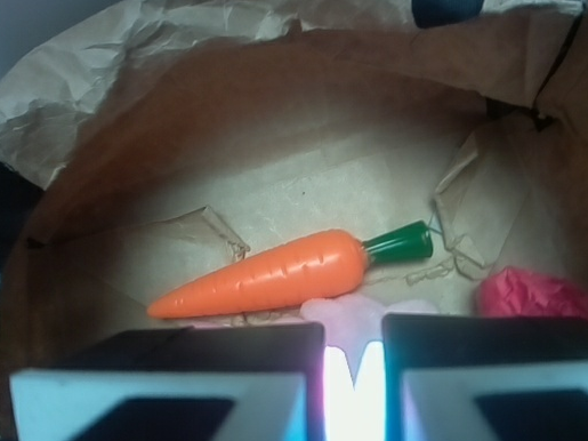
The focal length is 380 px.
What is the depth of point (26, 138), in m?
0.11
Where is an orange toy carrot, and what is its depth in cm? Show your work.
Location: (323, 264)
Edges: (149, 309), (429, 238)
Span in pixels = √((429 - 149)² + (309 - 238)²) = 289 px
Real span ≈ 15.0 cm
Distance from the camera = focal length × real span / span in pixels = 380 × 15.0 / 289 = 19.7 cm
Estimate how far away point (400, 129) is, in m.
0.23
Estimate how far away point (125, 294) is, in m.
0.20
